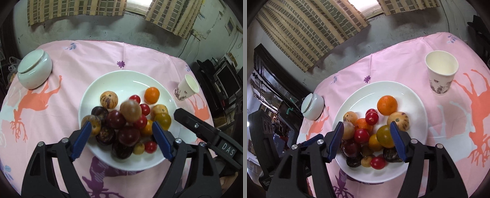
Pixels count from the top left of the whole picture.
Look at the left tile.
Give me the range from the camera to the pink tablecloth @ (91, 64). Answer in inches. Leave out the unit.
11
how far is the spot at (119, 31) from the striped pale fruit @ (108, 99) in real life
Answer in inches. Leave out the unit.
31
Using depth, how far is the pink tablecloth @ (91, 64) from the white plate @ (121, 78)? Answer in inches. Leave out the unit.
5
Depth ordering question: the white plate @ (121, 78) in front of the striped pale fruit @ (108, 99) relative to the camera?
No.
How far does the spot at (51, 46) sit from the spot at (156, 71)? Answer in inches. Leave out the unit.
19
how far away is the spot at (51, 46) from the camera in this shot
Answer in inches. Leave out the unit.
12
Work out which of the spot at (156, 71) and the spot at (104, 88) is closer to the camera.
spot at (104, 88)
quick q: the spot at (113, 140) under 13in from the cam?
Yes.
